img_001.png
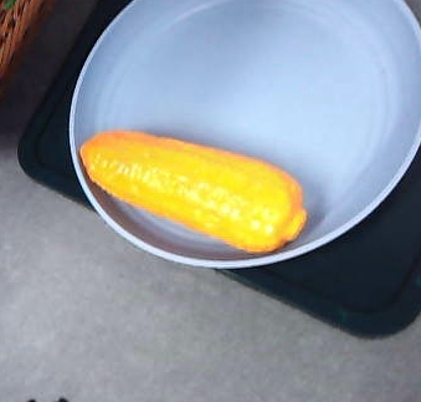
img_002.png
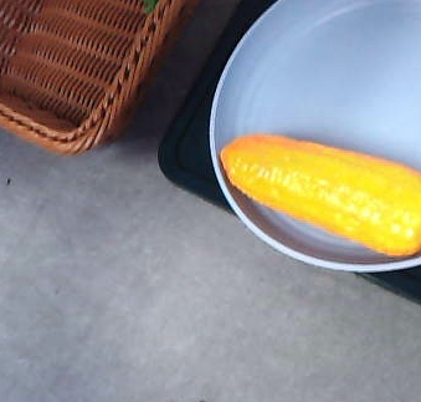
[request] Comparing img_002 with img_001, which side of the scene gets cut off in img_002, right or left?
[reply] Right.
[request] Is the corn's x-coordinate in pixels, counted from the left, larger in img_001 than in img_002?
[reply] No.
